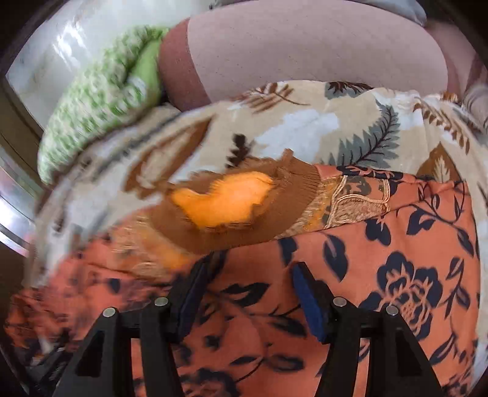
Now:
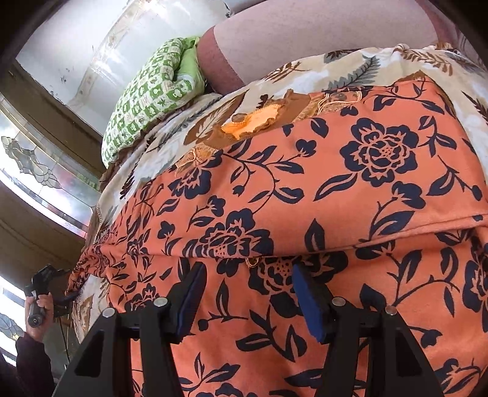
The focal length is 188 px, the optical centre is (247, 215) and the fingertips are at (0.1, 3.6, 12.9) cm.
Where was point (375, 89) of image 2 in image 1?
[405, 180]
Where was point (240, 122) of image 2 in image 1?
[204, 194]
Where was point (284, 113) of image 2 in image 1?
[277, 199]
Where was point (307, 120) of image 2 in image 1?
[318, 237]
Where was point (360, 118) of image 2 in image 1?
[393, 251]
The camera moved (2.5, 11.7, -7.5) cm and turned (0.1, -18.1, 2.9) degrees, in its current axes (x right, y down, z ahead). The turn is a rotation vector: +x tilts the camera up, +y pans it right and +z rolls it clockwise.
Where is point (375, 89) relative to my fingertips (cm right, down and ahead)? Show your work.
Match in image 1: (405, 180)
Lens distortion: significant, but it mostly cancels in the depth
Corrected for the turn = (405, 180) rotated by (-0.1, 18.1, -2.9) degrees = (546, 151)
Shift in x = 546 - 375 = 171 px
Pixels from centre = 546 - 247 = 299 px
Depth = (focal length × move right - pixels from centre × move ahead) / shift = (188 × 2.5 - 299 × (-7.5)) / 171 = (470 - (-2242.5)) / 171 = 2712.5 / 171 = 15.9 cm
Right of the camera ≈ 16.7 cm
Down from the camera ≈ -16.5 cm
From the fingertips = (right, down, depth) - fingertips = (16.7, -16.5, 15.9) - (0.1, 3.6, 12.9) = (16.6, -20.1, 3.0) cm
Would the fingertips close on that exact spot? no
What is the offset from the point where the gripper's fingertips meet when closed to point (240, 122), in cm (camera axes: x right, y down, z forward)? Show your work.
Match in image 1: (204, 194)
Lens distortion: too large to triangulate
Depth ≈ 25.2 cm
Right of the camera ≈ -1.1 cm
Down from the camera ≈ -13.6 cm
From the fingertips = (right, down, depth) - fingertips = (-1.1, -13.6, 25.2) - (0.1, 3.6, 12.9) = (-1.2, -17.2, 12.3) cm
Would the fingertips close on that exact spot? no
